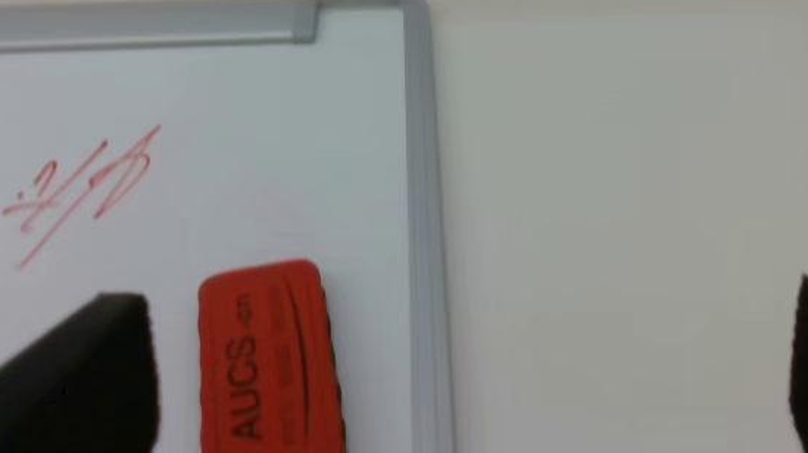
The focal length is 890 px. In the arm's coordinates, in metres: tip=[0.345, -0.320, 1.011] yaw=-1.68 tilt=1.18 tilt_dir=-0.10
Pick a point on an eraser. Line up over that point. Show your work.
Eraser: at (270, 397)
Where the gripper would land: below the picture
Offset right in the picture ≈ -0.070 m
Offset up in the picture ≈ 0.109 m
Picture right, in the arm's axes = (cos(yaw), sin(yaw)) = (cos(-1.68), sin(-1.68)) = (-0.109, -0.994)
Picture up, in the arm's axes = (-sin(yaw), cos(yaw)) = (0.994, -0.109)
Move = offset right × picture right + offset up × picture up = -0.070 × (-0.109, -0.994) + 0.109 × (0.994, -0.109) = (0.116, 0.058) m
New position = tip + move = (0.345, -0.320) + (0.116, 0.058) = (0.461, -0.262) m
Distance to move = √(0.116² + 0.058²) = 0.130 m
Lined up before the move (within 0.02 m)? 0.130 ≥ 0.02, so no
